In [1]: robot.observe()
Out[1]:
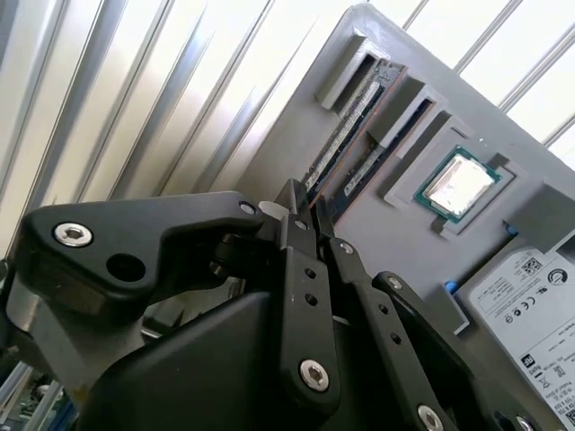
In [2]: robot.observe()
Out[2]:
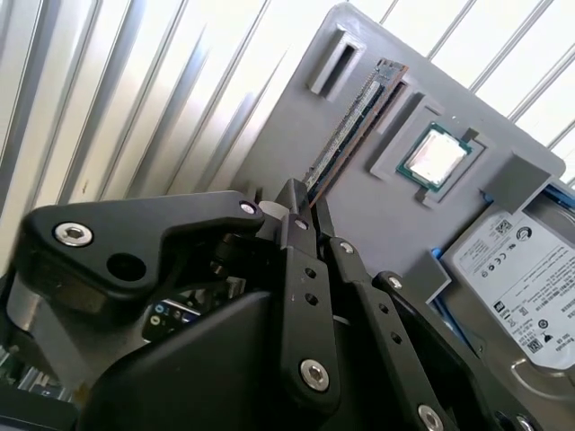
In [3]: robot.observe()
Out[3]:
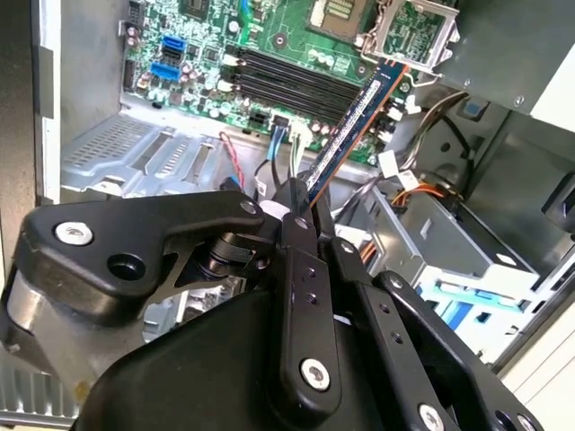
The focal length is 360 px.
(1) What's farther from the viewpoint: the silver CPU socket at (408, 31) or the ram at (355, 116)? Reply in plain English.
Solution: Between the silver CPU socket at (408, 31) and the ram at (355, 116), the greater distance from the camera belongs to the silver CPU socket.
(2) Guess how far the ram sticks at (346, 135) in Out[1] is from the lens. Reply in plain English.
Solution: The distance between the camera and the ram sticks at (346, 135) in Out[1] comes out to 14.4 cm.
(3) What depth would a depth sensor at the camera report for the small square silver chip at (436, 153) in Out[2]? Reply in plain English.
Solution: The small square silver chip at (436, 153) in Out[2] is at a depth of 23.2 cm.
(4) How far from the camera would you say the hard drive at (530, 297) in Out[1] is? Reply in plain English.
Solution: Along the camera's viewing axis, the hard drive at (530, 297) in Out[1] is 20.4 cm out.
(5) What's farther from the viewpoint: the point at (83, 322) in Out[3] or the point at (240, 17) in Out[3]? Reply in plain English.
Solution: Comparing the point at (83, 322) in Out[3] with the point at (240, 17) in Out[3], the object at greater depth is the point at (240, 17) in Out[3].
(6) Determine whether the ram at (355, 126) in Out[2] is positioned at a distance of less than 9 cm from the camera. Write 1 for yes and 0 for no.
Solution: 0
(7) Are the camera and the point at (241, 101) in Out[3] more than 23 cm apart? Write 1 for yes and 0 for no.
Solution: 1
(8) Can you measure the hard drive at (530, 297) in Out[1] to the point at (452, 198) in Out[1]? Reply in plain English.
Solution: A straight line from the hard drive at (530, 297) in Out[1] to the point at (452, 198) in Out[1] would be 7.3 cm long.
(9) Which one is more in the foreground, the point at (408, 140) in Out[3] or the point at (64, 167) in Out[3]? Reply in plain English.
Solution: Between the point at (408, 140) in Out[3] and the point at (64, 167) in Out[3], the one more in the foreground is the point at (64, 167) in Out[3].
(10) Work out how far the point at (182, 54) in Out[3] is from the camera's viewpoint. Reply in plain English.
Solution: Looking through the camera, the point at (182, 54) in Out[3] is about 29.3 cm away.
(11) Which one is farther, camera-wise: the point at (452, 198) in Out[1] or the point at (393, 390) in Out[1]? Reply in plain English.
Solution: Looking at the point at (452, 198) in Out[1] and the point at (393, 390) in Out[1], the one further back is the point at (452, 198) in Out[1].
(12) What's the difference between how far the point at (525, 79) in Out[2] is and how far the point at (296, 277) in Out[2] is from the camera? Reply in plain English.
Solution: With the point at (296, 277) in Out[2] set to zero depth, the point at (525, 79) in Out[2] sits at 14.1 cm.
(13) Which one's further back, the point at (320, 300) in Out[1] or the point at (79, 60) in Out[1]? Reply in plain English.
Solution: Between the point at (79, 60) in Out[1] and the point at (320, 300) in Out[1], the one that lies farther from the camera is the point at (79, 60) in Out[1].
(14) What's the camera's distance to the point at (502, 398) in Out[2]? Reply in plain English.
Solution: The distance from the camera to the point at (502, 398) in Out[2] is 8.4 cm.
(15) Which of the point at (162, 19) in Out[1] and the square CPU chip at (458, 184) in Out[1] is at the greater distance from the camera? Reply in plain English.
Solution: Between the point at (162, 19) in Out[1] and the square CPU chip at (458, 184) in Out[1], the more distant from the lens is the square CPU chip at (458, 184) in Out[1].
